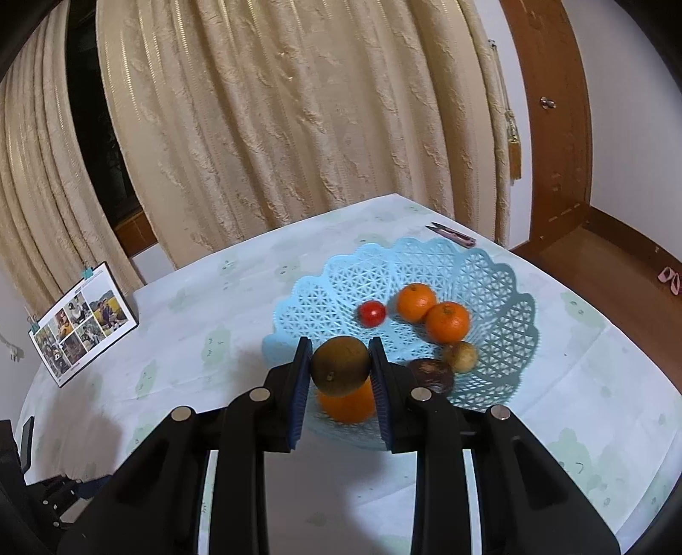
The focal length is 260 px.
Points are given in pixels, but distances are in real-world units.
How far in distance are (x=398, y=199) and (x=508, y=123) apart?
2.799ft

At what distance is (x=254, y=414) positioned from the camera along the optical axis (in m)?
0.068

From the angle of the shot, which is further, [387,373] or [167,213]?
[167,213]

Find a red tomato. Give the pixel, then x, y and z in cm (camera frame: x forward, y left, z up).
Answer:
(372, 313), at (24.7, -3.0, -3.4)

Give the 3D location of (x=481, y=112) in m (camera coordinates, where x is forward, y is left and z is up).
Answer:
(0.646, -0.464, 0.541)

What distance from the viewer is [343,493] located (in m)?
0.134

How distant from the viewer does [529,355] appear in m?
0.128

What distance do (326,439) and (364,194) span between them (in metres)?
0.756

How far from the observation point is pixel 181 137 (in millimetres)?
492

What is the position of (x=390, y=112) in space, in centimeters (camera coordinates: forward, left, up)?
(62.5, -13.9, 46.4)

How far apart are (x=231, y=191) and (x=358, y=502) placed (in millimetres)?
757

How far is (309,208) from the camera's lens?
77.6 cm

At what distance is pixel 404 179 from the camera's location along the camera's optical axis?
751mm

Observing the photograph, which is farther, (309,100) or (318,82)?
(318,82)

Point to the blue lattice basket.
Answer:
[503, 299]

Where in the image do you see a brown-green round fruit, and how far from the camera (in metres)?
(340,365), 0.105 metres

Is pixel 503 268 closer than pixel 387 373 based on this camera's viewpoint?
No

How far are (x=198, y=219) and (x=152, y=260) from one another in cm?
24.9

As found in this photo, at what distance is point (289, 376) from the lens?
0.091m

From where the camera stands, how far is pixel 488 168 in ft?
2.459
